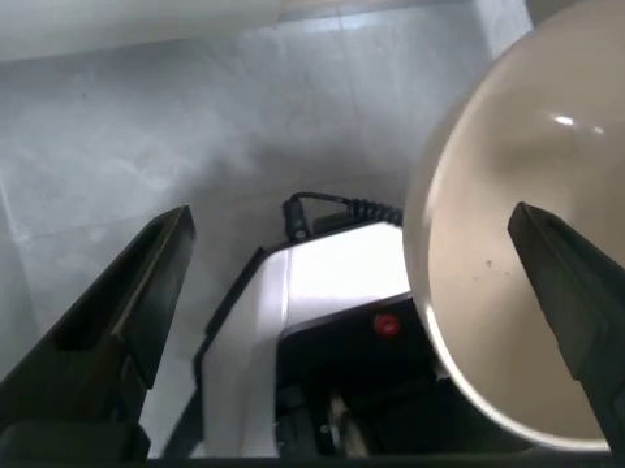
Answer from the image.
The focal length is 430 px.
Question: Depth check: is pixel (373,265) in front of pixel (52,59) from the camera's point of view? Yes or no?
Answer: Yes.

Question: Camera distance of pixel (233,161)? Don't use digits.
Answer: Sixty-eight centimetres.

Question: camera to pixel (233,85) distance pls
Don't use digits.
Answer: Sixty-seven centimetres.

Question: camera to pixel (245,57) distance pls
Don't use digits.
Answer: Sixty-seven centimetres.

Question: Depth estimate for pixel (370,115), please. Don't use digits.
Answer: Seventy-one centimetres.

